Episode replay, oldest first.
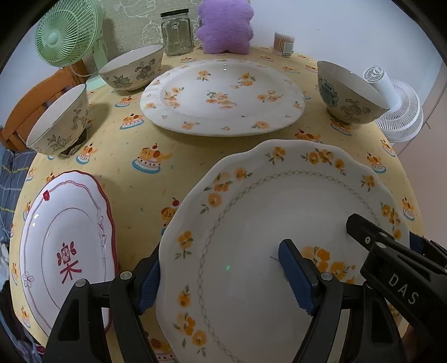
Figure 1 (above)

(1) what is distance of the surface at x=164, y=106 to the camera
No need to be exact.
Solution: It's roughly 16 cm from the lens.
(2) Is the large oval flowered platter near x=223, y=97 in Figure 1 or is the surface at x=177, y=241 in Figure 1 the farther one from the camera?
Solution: The large oval flowered platter near x=223, y=97 in Figure 1 is further.
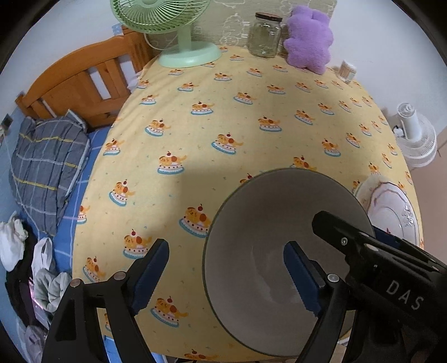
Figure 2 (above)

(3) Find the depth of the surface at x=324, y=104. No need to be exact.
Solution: Around 29 cm.
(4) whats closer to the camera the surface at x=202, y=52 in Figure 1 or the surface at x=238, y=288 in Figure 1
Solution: The surface at x=238, y=288 in Figure 1, it seems.
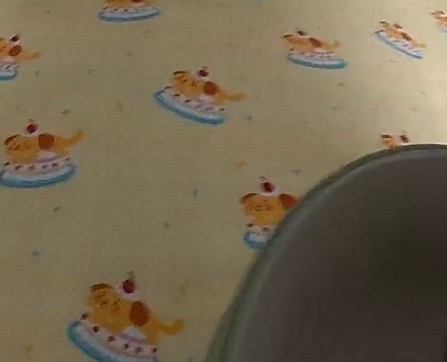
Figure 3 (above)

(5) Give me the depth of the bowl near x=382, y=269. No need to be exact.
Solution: Maybe 10 cm.
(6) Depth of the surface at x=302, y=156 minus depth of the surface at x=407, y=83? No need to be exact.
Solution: Depth difference is -5 cm.
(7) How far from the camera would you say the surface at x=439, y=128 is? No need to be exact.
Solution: Somewhere near 23 cm.
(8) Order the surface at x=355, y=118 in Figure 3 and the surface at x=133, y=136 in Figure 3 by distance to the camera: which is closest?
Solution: The surface at x=133, y=136 in Figure 3 is nearer.
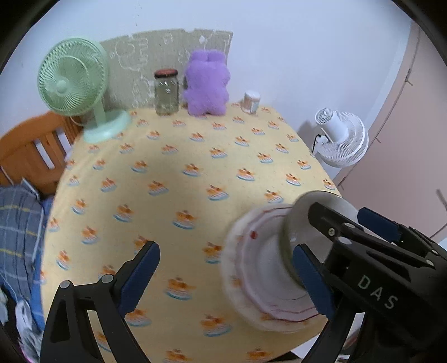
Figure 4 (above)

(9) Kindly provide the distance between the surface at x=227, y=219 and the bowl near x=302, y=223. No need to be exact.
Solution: Roughly 16 cm.
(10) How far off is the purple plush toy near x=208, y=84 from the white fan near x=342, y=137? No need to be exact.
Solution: Roughly 59 cm in a straight line.
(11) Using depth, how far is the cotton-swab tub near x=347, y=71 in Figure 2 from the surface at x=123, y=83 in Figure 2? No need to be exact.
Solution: Around 79 cm.
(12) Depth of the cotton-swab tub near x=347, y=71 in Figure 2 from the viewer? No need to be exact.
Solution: The depth is 32 cm.
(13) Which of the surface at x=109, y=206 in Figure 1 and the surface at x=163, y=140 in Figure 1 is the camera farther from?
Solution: It's the surface at x=163, y=140 in Figure 1.
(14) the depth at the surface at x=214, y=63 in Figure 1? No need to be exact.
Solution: Around 22 cm.
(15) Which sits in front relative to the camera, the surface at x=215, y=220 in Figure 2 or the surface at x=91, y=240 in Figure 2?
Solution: That would be the surface at x=215, y=220 in Figure 2.
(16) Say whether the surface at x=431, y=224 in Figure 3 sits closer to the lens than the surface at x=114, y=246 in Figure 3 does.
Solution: Yes
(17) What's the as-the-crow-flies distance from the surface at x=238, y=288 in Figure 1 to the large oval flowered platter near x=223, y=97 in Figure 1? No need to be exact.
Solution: ~22 cm
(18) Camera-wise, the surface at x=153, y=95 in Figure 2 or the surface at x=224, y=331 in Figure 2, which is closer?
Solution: The surface at x=224, y=331 in Figure 2 is the nearer one.
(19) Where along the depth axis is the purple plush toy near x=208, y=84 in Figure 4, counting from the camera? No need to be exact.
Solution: I'd say 42 cm.
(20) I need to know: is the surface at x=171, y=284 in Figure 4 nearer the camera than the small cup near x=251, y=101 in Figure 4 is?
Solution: Yes
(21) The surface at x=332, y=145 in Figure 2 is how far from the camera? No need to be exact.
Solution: Around 25 cm.
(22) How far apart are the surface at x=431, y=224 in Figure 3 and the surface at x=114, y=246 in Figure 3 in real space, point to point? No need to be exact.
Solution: 12 cm or so.
